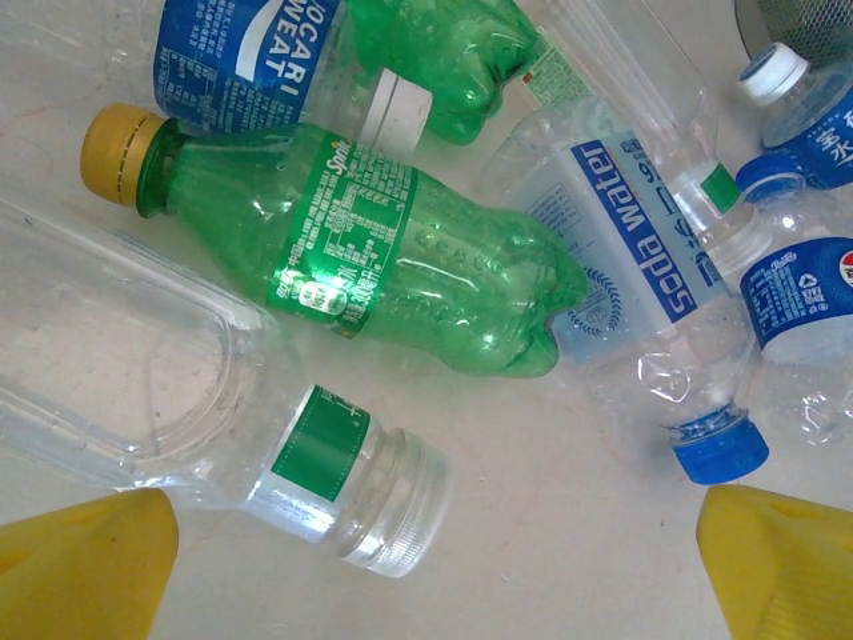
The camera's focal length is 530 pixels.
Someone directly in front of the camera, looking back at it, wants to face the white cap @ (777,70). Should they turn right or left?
Left.
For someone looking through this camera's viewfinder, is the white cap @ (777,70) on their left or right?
Right.
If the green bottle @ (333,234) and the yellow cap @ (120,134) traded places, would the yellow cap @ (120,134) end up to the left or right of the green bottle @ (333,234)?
Right.
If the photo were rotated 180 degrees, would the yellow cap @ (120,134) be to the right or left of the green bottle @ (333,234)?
Right.
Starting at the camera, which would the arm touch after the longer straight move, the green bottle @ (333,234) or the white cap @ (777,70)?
The white cap.
